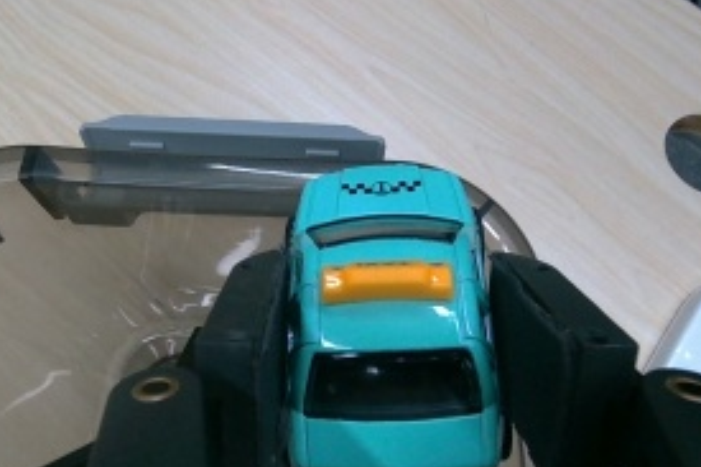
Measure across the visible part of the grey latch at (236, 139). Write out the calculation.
Real size: about 8.9 cm
Endpoints: (80, 132), (383, 146)
Size in the image = sqrt((383 - 80)^2 + (146 - 132)^2) = 303 px
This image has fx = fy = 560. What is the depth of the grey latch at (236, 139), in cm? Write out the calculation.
Depth = focal length * real size / size in the image = 560 * 8.9 / 303 = 16.4 cm
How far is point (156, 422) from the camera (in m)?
0.061
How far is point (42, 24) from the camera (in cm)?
30.8
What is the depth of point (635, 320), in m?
0.265
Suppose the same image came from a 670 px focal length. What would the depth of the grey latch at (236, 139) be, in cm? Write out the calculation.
Depth = focal length * real size / size in the image = 670 * 8.9 / 303 = 19.7 cm
